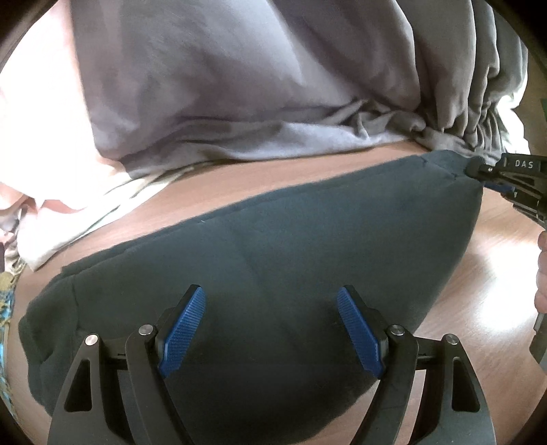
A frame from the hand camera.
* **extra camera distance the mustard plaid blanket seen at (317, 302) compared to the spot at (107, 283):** Not visible
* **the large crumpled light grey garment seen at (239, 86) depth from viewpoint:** 19.1 centimeters
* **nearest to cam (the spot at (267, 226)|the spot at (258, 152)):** The spot at (267, 226)
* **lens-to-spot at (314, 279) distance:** 13.9 centimeters
